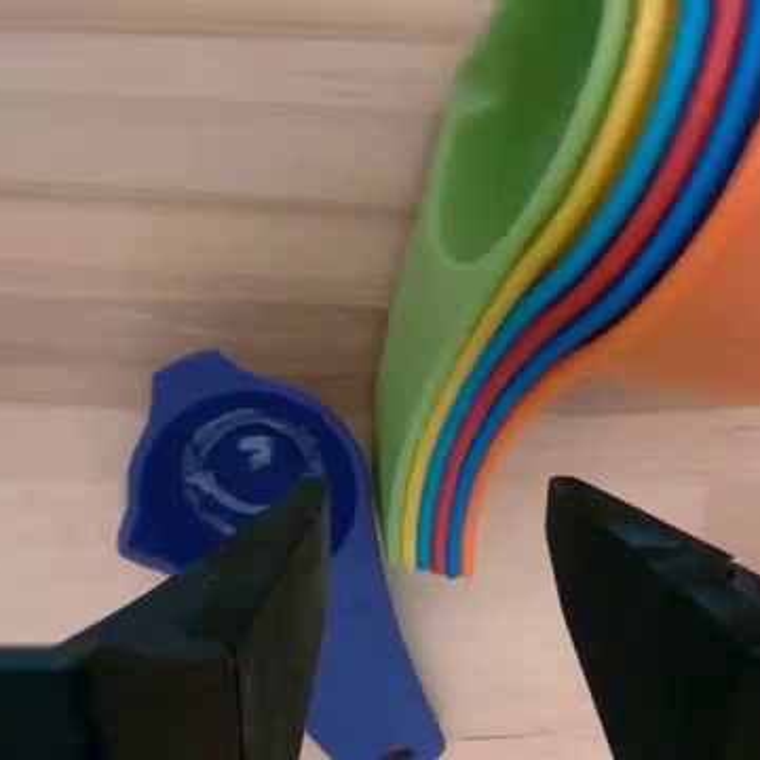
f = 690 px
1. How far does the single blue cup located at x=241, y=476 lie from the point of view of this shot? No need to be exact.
6in.
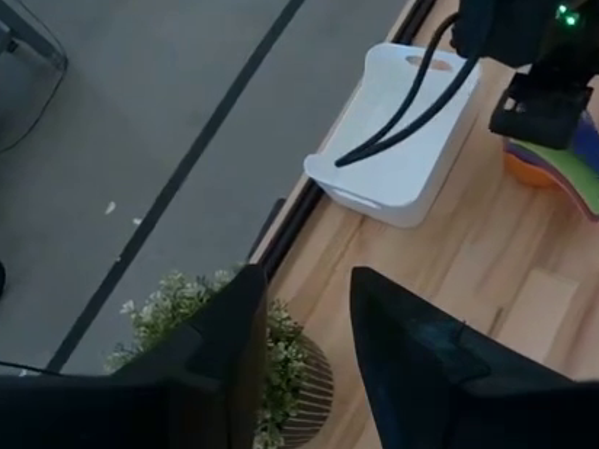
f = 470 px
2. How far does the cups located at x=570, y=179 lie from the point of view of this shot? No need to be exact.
17in.
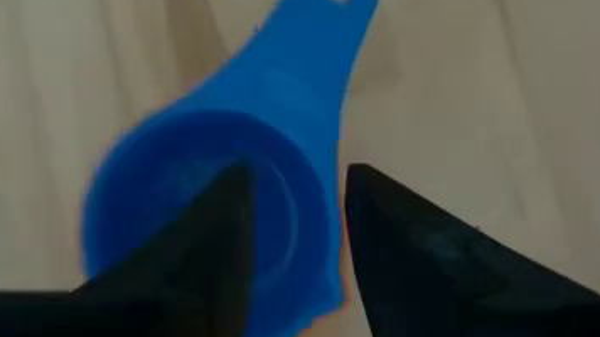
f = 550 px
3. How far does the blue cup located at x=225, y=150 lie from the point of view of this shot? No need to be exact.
7in.
